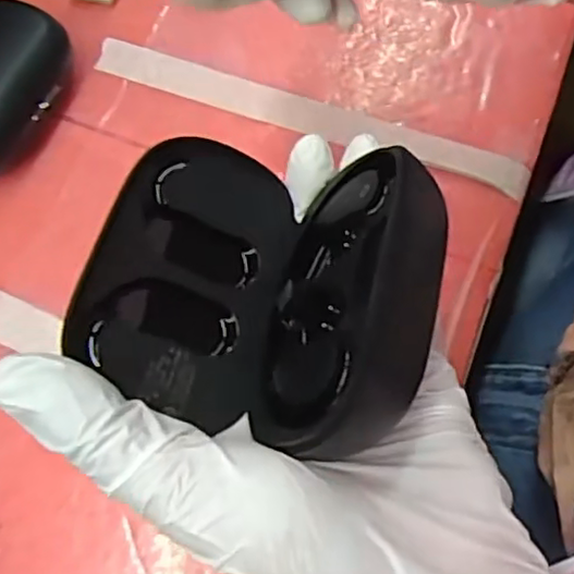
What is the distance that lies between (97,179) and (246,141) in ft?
0.236

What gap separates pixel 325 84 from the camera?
1.112 ft

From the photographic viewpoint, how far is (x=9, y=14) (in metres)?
0.326

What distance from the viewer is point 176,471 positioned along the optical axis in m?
0.171

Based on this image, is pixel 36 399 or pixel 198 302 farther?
pixel 198 302

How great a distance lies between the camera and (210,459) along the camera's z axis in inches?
6.82

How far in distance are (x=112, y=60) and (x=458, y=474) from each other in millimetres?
268

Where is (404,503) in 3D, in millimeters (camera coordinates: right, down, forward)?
(29, 52, 174)

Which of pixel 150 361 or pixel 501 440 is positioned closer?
pixel 150 361

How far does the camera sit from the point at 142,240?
20.9cm

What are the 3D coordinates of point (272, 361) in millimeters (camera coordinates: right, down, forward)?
(-4, 20, 195)

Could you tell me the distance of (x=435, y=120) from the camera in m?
0.330

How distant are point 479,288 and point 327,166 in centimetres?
12.9

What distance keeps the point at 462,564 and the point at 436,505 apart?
0.046 ft

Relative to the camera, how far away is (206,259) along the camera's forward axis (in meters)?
0.218

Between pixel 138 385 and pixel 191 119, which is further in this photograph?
pixel 191 119

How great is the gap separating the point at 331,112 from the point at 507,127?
3.43 inches

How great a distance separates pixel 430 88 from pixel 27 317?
215mm

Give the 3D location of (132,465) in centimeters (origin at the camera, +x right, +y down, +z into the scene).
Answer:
(-3.5, 4.0, 17.1)

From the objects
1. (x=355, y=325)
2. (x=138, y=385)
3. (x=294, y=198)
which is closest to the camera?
(x=355, y=325)

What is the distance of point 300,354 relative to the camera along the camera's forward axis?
183 millimetres

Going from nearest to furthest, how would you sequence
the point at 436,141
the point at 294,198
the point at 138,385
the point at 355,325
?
the point at 355,325
the point at 138,385
the point at 294,198
the point at 436,141

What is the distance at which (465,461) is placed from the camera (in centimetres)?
18.7
